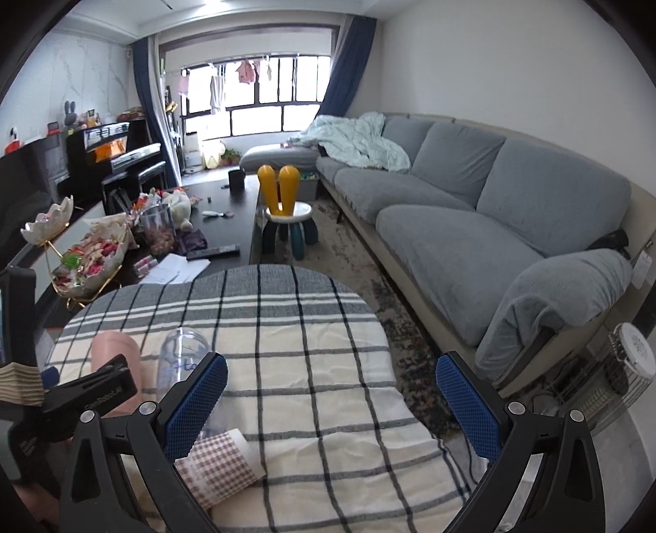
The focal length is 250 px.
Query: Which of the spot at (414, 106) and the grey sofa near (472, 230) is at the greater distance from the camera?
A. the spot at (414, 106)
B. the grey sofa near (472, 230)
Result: A.
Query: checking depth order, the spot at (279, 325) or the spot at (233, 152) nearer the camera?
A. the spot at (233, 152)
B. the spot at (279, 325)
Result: B.
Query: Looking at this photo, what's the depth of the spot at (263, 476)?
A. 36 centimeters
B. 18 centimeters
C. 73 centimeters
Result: B.
